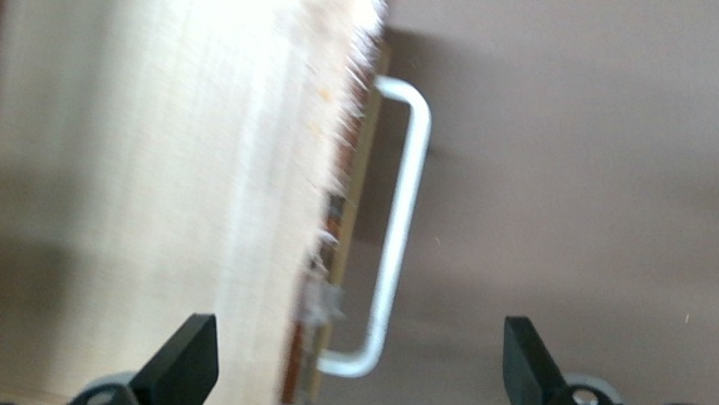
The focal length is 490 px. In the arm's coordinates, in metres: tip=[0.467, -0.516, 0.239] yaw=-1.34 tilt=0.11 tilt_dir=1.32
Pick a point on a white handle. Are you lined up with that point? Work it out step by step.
White handle: pixel (356, 364)
Spot straight below the gripper: (408, 208)
Offset right in the picture ~ -0.024 m
Offset up in the picture ~ -0.070 m
Picture right, in the arm's axes = (cos(yaw), sin(yaw)) = (cos(-1.34), sin(-1.34)) = (0.229, -0.973)
Picture up, in the arm's axes = (-sin(yaw), cos(yaw)) = (0.973, 0.229)
Move = offset right * picture right + offset up * picture up = -0.024 * (0.229, -0.973) + (-0.070) * (0.973, 0.229) = (-0.074, 0.007) m
New position = tip + move = (0.467, -0.516) + (-0.074, 0.007) = (0.393, -0.509) m
Length of the move = sqrt((-0.074)**2 + 0.007**2) = 0.074 m
Lined up (within 0.02 m)? 0.074 >= 0.02, so no
